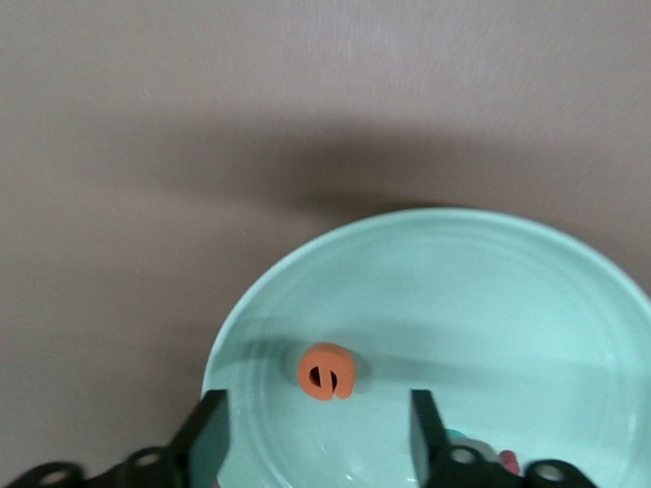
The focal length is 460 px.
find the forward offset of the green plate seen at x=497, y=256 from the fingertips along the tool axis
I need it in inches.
Around 0.9 in.

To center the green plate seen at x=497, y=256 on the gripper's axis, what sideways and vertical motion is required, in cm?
7.0 cm to the right, 5.3 cm up.

